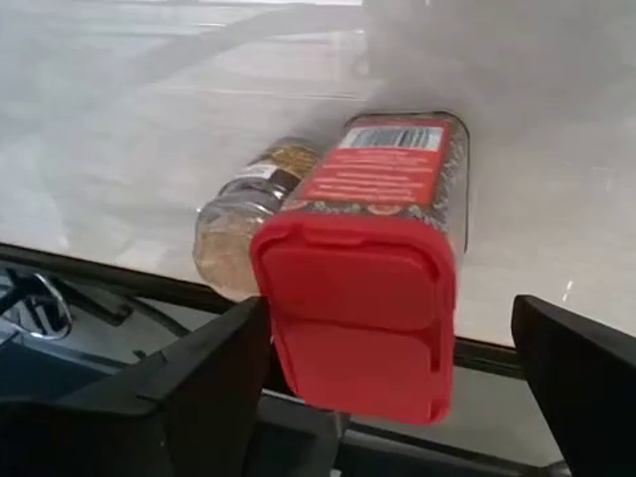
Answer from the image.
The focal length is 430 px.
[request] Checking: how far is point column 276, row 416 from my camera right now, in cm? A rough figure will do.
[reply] 20 cm
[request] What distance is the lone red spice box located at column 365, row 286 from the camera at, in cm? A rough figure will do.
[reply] 10 cm
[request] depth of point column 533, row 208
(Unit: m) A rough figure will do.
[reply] 0.16 m
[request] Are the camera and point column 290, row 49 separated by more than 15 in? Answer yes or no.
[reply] no
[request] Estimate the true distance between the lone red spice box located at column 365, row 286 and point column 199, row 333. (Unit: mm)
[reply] 36 mm
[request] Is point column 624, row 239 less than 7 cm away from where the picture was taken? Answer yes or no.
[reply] no
